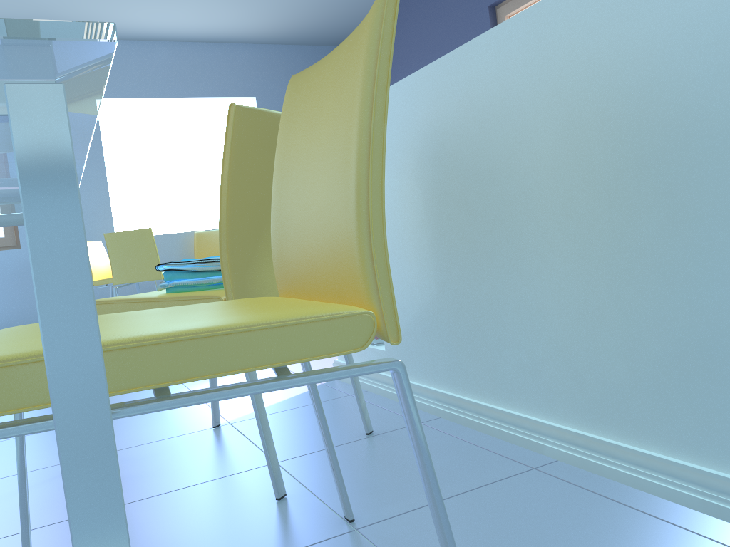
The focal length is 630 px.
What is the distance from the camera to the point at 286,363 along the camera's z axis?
23.2 inches

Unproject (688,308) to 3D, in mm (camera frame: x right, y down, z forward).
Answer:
(452, 48, 883)

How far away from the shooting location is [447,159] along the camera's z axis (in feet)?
4.45

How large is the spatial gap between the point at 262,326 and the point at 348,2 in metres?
5.47

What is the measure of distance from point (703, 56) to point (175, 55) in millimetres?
5866

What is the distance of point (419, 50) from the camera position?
17.5 feet

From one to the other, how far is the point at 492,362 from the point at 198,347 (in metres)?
0.87

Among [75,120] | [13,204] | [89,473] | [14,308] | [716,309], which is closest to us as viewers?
[89,473]

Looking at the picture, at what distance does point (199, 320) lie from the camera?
667 millimetres

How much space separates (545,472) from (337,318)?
666 mm

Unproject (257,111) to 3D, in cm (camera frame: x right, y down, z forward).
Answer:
(-19, -29, 113)

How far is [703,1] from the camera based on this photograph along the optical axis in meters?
0.81

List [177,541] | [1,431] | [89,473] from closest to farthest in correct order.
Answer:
[89,473], [1,431], [177,541]

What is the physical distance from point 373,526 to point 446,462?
0.89 feet

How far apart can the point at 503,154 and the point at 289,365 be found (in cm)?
144

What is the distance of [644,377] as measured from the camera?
3.17ft

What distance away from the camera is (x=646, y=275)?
36.9 inches

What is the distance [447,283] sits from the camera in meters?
1.42

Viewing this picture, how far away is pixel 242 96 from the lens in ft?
20.4

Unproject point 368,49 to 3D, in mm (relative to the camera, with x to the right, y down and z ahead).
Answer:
(3, -229, 647)

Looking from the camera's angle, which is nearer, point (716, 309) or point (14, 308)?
point (716, 309)

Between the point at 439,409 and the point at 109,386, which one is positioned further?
the point at 439,409
